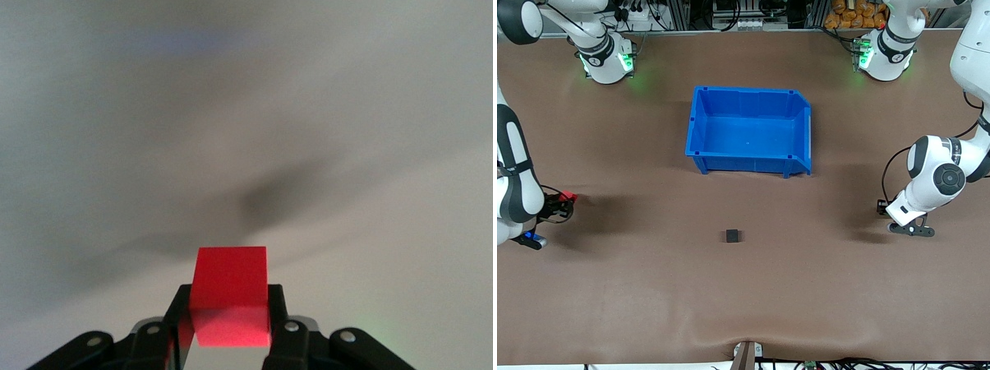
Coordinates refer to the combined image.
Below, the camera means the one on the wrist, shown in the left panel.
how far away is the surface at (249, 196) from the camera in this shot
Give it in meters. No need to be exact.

Around 0.19 meters.

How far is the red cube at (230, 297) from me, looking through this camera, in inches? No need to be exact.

Around 5 inches.

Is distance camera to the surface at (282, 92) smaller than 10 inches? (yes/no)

Yes.

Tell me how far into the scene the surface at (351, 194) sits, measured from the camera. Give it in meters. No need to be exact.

Around 0.19 meters.

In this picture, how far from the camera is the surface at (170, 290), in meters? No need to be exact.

Around 0.25 meters.

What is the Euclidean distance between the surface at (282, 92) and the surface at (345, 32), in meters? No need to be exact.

Around 0.04 meters.

